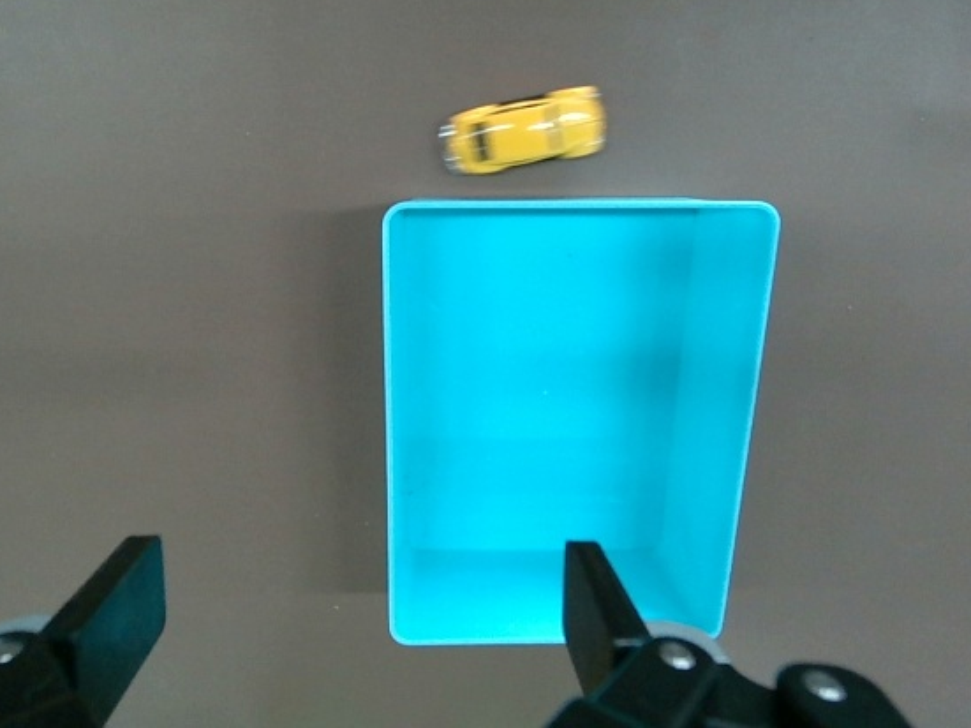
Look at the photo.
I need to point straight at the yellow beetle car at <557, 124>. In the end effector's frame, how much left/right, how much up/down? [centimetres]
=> right: 11.5 cm, then up: 15.2 cm
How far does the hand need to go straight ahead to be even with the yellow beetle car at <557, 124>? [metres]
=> 0.338 m
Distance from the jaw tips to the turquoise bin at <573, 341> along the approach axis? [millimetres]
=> 369 mm
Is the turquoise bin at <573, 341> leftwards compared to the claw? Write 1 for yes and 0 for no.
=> 0
